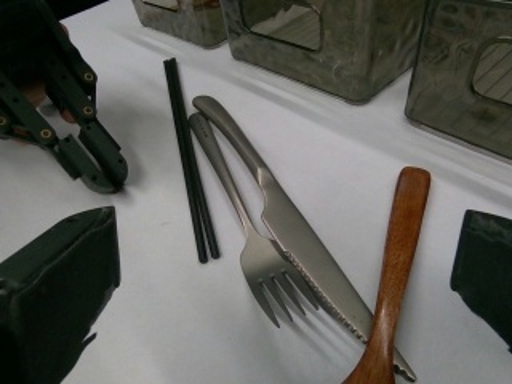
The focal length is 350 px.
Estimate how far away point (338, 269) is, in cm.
16.1
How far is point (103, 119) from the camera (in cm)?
29.8
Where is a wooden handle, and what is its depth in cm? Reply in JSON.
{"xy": [394, 279], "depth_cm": 14.8}
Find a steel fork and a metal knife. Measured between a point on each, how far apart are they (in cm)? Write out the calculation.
Steel fork: pixel (269, 271), depth ≈ 16.7 cm
Metal knife: pixel (308, 253), depth ≈ 16.8 cm
Offset across the image ≈ 2.0 cm
Depth offset = 16.8 − 16.7 = 0.1 cm
Straight-line distance = √(offset across the image² + depth offset²) = √(2.0² + 0.1²) = 2.0 cm
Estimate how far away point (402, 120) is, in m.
0.225
